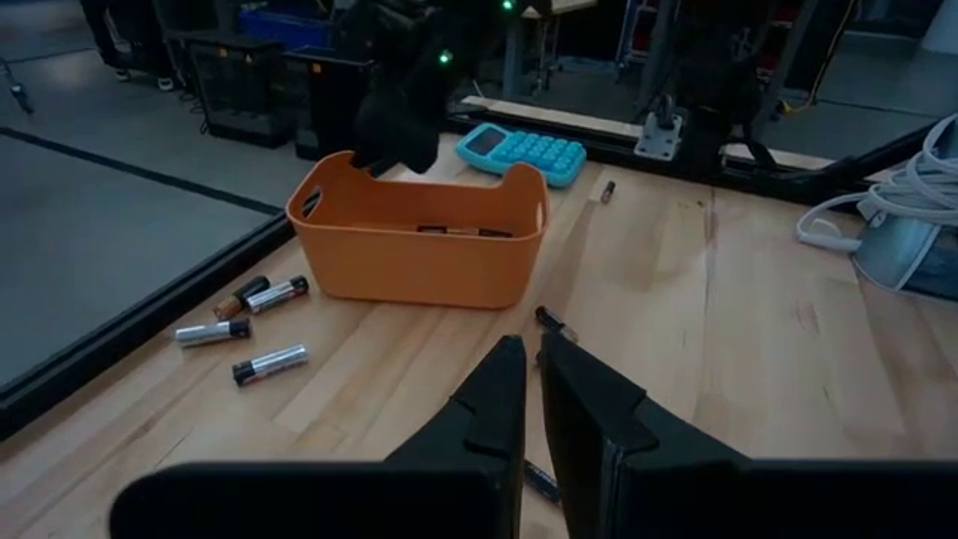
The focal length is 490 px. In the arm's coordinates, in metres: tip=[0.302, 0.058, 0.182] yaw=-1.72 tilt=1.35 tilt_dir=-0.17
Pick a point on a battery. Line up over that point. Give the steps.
Battery: at (261, 367)
Going straight down, the gripper lands: below the image
Offset right in the image ≈ -0.149 m
Offset up in the image ≈ 0.162 m
Image right, in the arm's axes = (cos(yaw), sin(yaw)) = (cos(-1.72), sin(-1.72)) = (-0.149, -0.989)
Image up, in the arm's axes = (-sin(yaw), cos(yaw)) = (0.989, -0.149)
Move = offset right × image right + offset up × image up = -0.149 × (-0.149, -0.989) + 0.162 × (0.989, -0.149) = (0.182, 0.123) m
Target = tip + move = (0.302, 0.058) + (0.182, 0.123) = (0.484, 0.181) m
Distance to move = √(0.182² + 0.123²) = 0.220 m
Already lined up (within 0.02 m)? 0.220 ≥ 0.02, so no
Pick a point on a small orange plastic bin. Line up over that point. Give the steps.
Small orange plastic bin: at (377, 261)
Going straight down, the gripper lands: below the image
Offset right in the image ≈ -0.081 m
Offset up in the image ≈ 0.239 m
Image right, in the arm's axes = (cos(yaw), sin(yaw)) = (cos(-1.72), sin(-1.72)) = (-0.149, -0.989)
Image up, in the arm's axes = (-sin(yaw), cos(yaw)) = (0.989, -0.149)
Move = offset right × image right + offset up × image up = -0.081 × (-0.149, -0.989) + 0.239 × (0.989, -0.149) = (0.248, 0.044) m
Target = tip + move = (0.302, 0.058) + (0.248, 0.044) = (0.550, 0.102) m
Distance to move = √(0.248² + 0.044²) = 0.252 m
Already lined up (within 0.02 m)? 0.252 ≥ 0.02, so no
